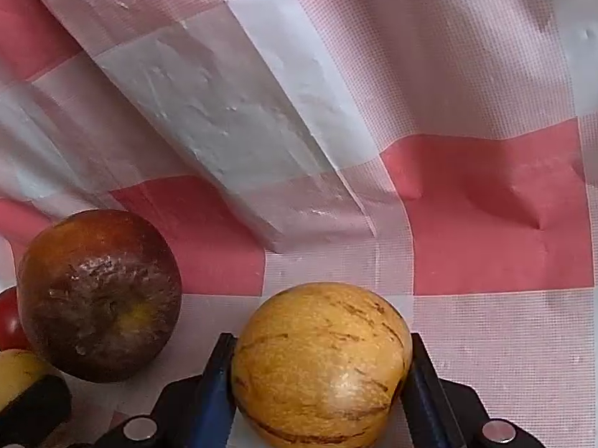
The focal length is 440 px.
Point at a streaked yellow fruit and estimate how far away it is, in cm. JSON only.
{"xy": [322, 358], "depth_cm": 8.9}
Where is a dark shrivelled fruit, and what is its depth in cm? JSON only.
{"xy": [99, 277], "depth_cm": 13.3}
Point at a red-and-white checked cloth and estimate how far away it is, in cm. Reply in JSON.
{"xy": [530, 50], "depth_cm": 7.7}
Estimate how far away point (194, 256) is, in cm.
17.3
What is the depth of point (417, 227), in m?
0.136
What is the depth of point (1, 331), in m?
0.182
